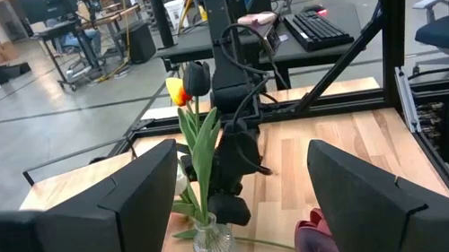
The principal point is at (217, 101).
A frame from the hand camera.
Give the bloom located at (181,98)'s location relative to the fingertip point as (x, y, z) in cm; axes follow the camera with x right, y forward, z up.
(-6.1, 31.4, 2.4)
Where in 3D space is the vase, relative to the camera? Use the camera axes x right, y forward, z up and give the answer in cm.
(-0.5, 40.6, -19.8)
